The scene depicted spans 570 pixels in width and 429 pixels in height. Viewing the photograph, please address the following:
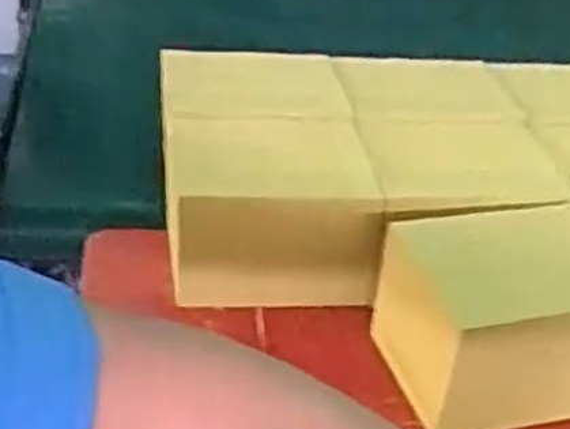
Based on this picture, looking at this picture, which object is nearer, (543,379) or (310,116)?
(543,379)

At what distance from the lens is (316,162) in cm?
73.3

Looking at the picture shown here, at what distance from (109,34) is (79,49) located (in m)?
0.049

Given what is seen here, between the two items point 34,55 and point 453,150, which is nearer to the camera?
point 453,150

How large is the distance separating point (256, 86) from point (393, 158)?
13.5 cm

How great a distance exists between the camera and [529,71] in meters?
0.896

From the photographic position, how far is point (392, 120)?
0.797 m

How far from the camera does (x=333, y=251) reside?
726 mm

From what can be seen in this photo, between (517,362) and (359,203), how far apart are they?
6.55 inches

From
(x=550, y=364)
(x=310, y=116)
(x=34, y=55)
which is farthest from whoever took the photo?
(x=34, y=55)

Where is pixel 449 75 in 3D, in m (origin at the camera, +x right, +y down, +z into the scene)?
(0.154, -0.130, 0.853)

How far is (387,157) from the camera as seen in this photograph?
30.71 inches

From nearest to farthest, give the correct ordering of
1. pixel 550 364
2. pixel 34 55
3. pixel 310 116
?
pixel 550 364 < pixel 310 116 < pixel 34 55

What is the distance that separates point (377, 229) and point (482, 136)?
157mm

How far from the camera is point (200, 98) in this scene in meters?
0.785

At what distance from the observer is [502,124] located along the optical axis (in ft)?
2.672

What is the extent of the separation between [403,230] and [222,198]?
13.8cm

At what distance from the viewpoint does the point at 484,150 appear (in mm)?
800

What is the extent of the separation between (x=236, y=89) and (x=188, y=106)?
46 millimetres

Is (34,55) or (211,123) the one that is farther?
(34,55)

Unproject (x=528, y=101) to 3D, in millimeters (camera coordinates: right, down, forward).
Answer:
(227, -106, 854)

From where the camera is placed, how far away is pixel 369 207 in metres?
0.704

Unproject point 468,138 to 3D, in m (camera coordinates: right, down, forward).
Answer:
(0.161, -0.067, 0.803)
